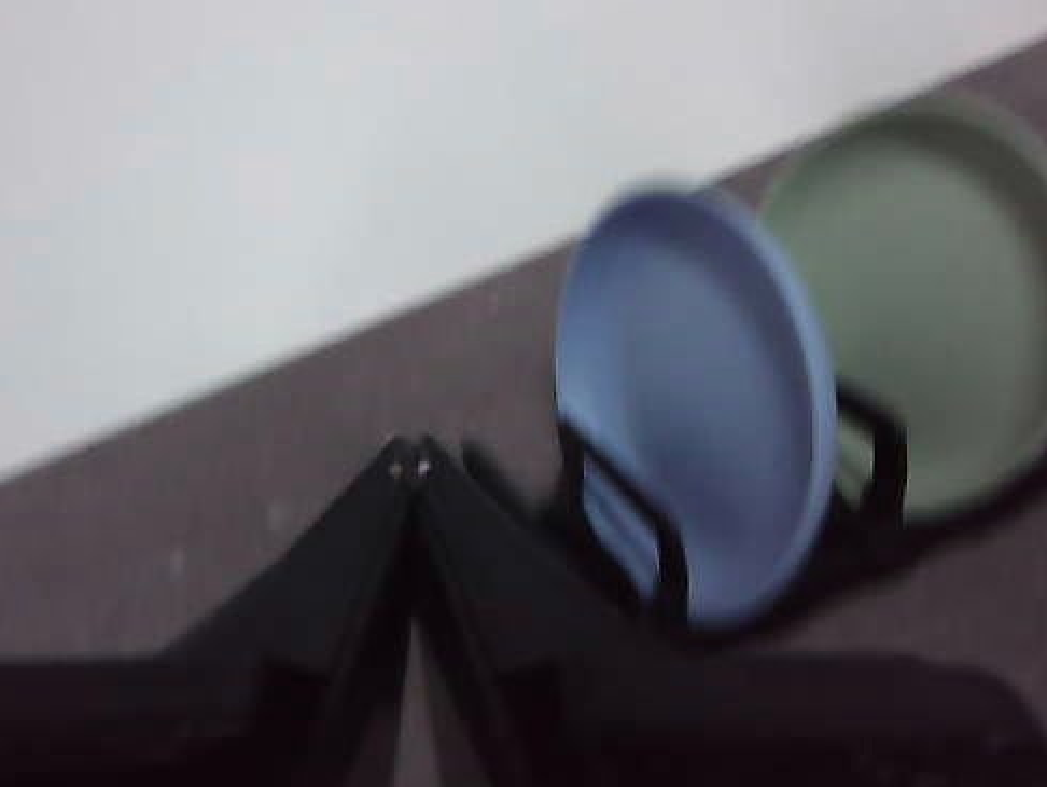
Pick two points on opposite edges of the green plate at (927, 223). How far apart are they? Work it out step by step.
Physical size ≈ 17.3 cm
Edge pixels: (876, 115), (1039, 453)
Apparent size = √((1039 − 876)² + (453 − 115)²) = 375 px
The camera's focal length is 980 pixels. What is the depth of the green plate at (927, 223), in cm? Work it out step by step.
Depth = focal length × physical size / apparent size = 980 × 17.3 / 375 = 45.2 cm
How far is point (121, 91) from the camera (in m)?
0.710
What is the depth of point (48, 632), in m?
0.576
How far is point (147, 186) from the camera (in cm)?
72.8
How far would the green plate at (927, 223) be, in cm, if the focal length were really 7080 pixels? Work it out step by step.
Depth = focal length × physical size / apparent size = 7080 × 17.3 / 375 = 326.6 cm
